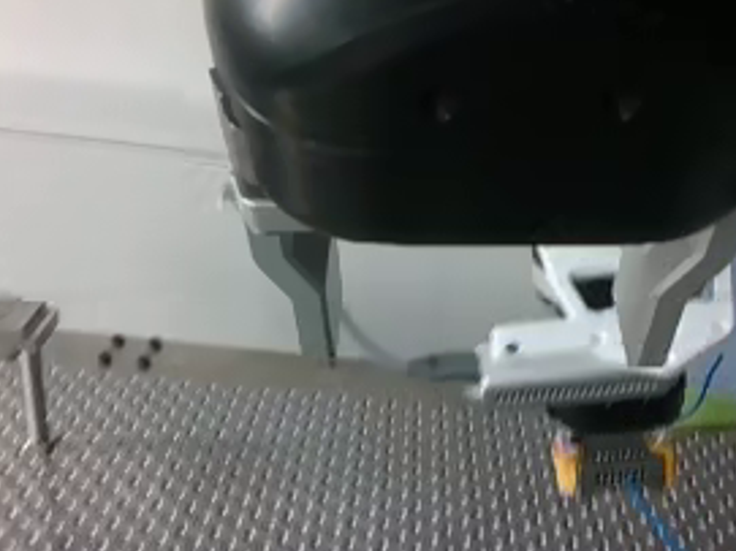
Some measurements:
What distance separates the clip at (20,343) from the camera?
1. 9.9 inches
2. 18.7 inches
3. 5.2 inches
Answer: 2
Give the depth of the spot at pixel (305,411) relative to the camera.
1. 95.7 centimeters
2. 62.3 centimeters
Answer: 2
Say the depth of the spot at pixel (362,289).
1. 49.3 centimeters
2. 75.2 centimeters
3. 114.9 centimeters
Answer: 3
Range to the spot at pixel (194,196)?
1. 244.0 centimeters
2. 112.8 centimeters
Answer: 2
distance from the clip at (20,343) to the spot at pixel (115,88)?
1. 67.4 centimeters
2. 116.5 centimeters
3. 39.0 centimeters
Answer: 1
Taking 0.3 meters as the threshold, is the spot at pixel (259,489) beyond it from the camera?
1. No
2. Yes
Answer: 2
